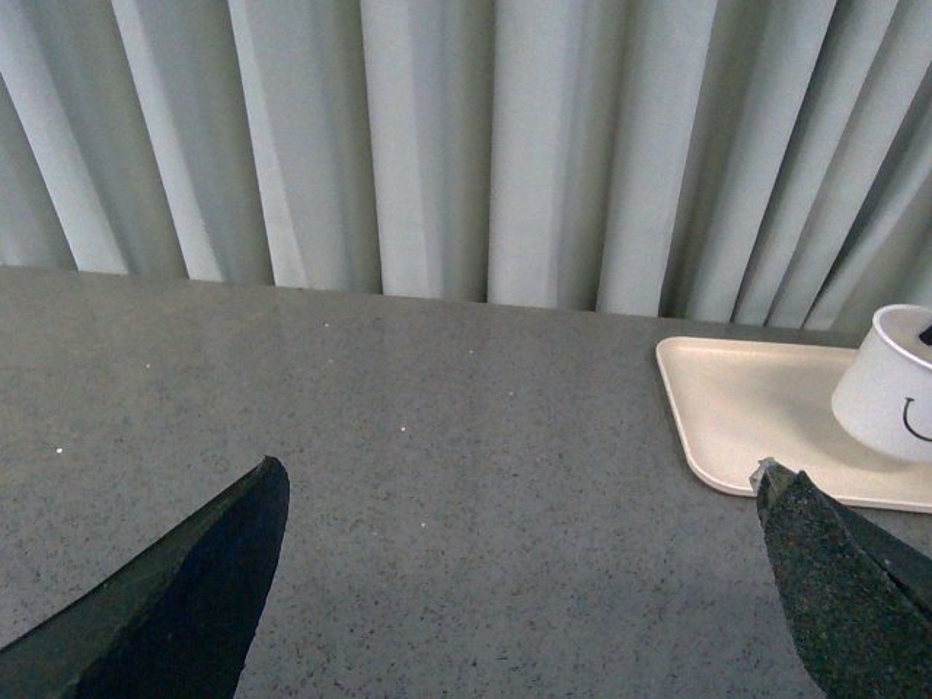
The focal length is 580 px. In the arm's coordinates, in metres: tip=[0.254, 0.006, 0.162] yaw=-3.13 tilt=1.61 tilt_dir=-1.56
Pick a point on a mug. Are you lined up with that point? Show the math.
Mug: pixel (881, 399)
Spot straight below the gripper: below the image
Error right in the image ≈ 0.285 m
Error up in the image ≈ 0.259 m
Image right, in the arm's axes = (cos(yaw), sin(yaw)) = (cos(-3.13), sin(-3.13)) = (-1.000, -0.012)
Image up, in the arm's axes = (-sin(yaw), cos(yaw)) = (0.012, -1.000)
Move = error right * image right + error up * image up = 0.285 * (-1.000, -0.012) + 0.259 * (0.012, -1.000) = (-0.282, -0.262) m
New position = tip + move = (0.254, 0.006) + (-0.282, -0.262) = (-0.028, -0.256) m
Length of the move = sqrt((-0.282)^2 + (-0.262)^2) = 0.385 m
Lined up (within 0.02 m)? 0.385 >= 0.02, so no
